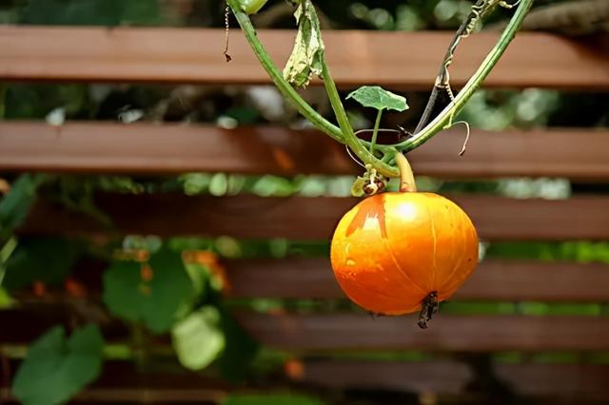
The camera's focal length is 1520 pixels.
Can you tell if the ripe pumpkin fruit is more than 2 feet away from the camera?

yes

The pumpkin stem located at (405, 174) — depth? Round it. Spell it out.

four feet

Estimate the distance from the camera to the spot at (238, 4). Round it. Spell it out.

four feet

